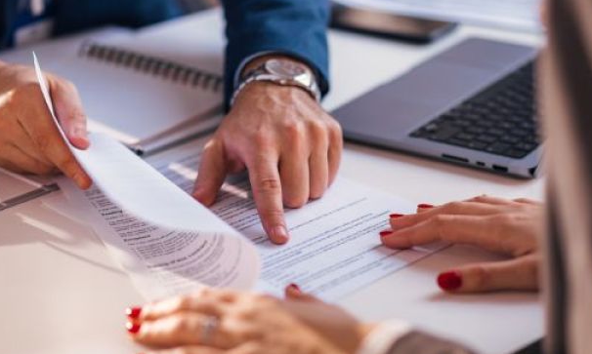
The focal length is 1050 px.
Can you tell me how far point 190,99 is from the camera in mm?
1434

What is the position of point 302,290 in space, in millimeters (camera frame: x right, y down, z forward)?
(6, 104, 961)

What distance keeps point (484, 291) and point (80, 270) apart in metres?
0.38

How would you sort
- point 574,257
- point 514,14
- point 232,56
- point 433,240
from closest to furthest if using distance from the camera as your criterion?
1. point 574,257
2. point 433,240
3. point 232,56
4. point 514,14

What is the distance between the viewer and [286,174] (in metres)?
1.16

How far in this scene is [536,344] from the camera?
0.88 meters

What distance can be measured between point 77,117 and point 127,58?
0.40 meters

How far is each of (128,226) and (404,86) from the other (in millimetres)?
517

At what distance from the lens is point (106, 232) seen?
42.7 inches

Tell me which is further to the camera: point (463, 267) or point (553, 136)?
point (463, 267)

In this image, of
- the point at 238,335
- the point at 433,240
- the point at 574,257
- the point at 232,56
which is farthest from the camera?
the point at 232,56

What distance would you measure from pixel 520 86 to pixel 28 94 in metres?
0.65

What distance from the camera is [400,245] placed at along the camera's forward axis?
3.43 feet

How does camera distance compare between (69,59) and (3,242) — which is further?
(69,59)

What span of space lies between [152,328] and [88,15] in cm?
104

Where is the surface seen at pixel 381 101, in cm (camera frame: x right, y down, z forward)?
(11, -10, 141)

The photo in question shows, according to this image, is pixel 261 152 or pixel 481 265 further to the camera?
pixel 261 152

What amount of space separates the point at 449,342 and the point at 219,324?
187mm

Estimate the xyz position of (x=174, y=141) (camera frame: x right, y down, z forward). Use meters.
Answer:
(-0.15, -0.04, 1.33)

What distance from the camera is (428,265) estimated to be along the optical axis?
102cm

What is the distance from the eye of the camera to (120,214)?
1.13 metres

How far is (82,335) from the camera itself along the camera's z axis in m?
0.90

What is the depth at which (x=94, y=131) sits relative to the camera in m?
1.31
